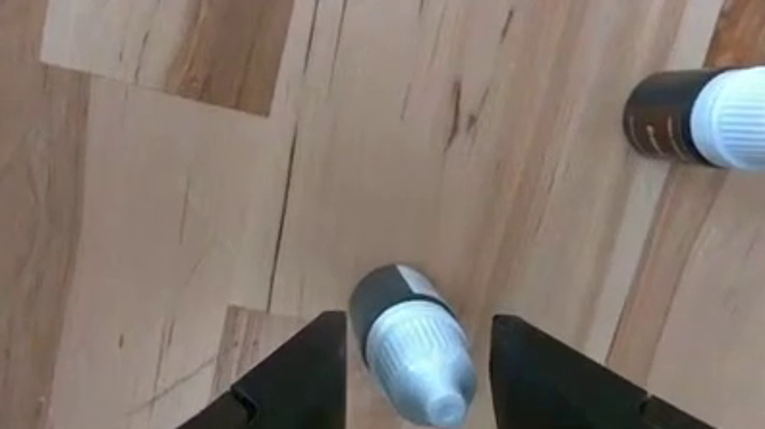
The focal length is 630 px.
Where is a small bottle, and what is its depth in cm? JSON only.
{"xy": [752, 116], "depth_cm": 10.2}
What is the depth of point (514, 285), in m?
0.14
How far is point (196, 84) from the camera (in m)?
0.12
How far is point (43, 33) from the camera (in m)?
0.12
